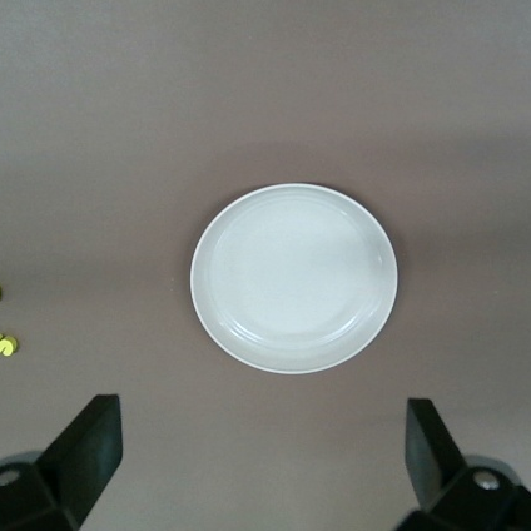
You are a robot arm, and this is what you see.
Q: What is the distance between the camera and the plate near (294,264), in centimetres?
A: 47.8
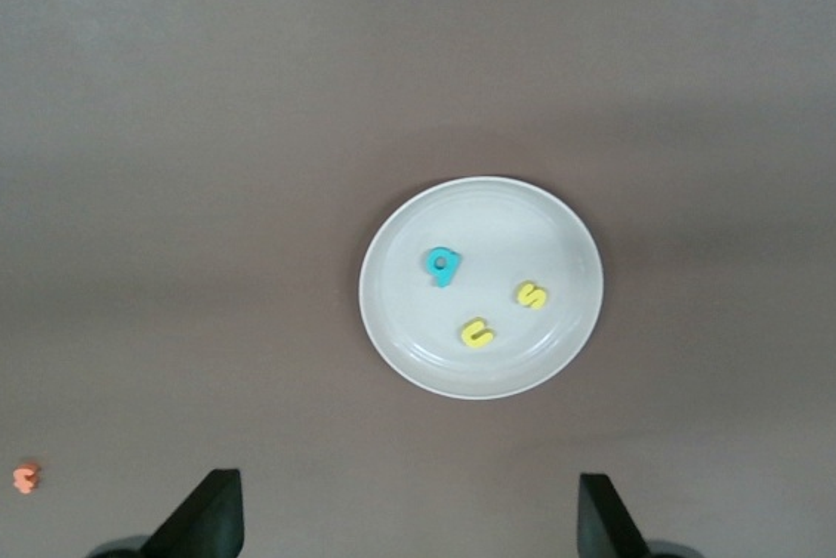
Q: What is the distance between the camera and the plate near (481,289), in centimetres?
A: 48.4
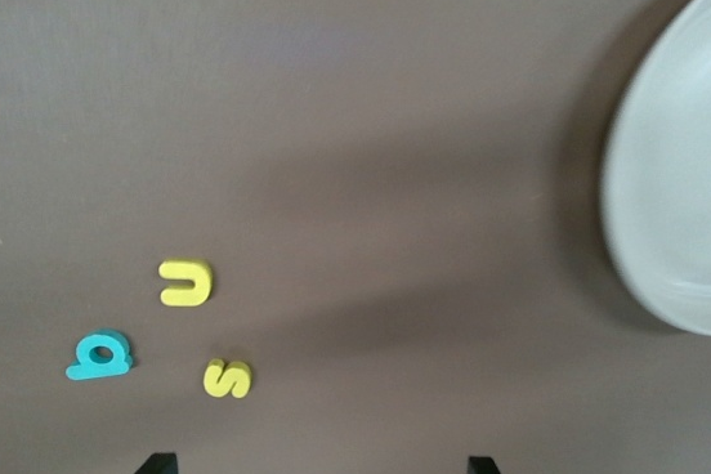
Q: What is the distance between the camera and the plate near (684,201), in centimetres?
A: 26.6
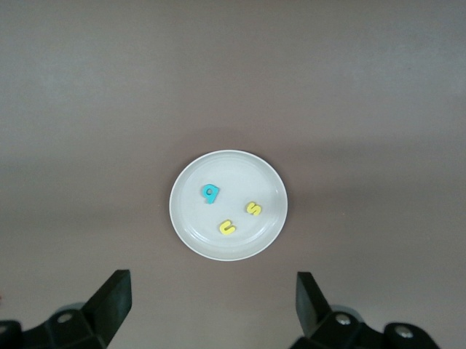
Q: What is the distance between the camera and the plate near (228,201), in centimetres?
A: 49.0
